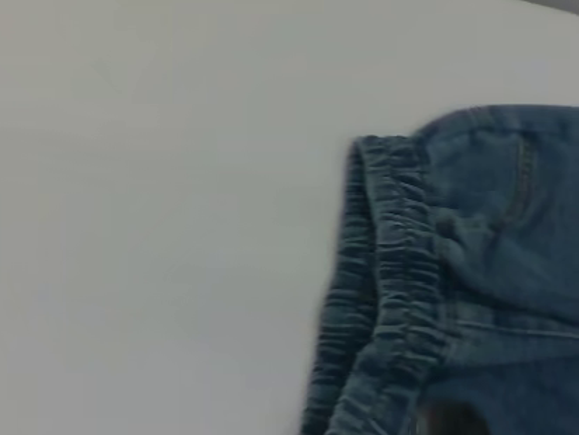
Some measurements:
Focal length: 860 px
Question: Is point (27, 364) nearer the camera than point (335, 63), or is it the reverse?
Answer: point (27, 364)

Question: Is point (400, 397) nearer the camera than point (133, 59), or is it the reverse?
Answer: point (400, 397)

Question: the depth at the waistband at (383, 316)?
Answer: ~484 mm

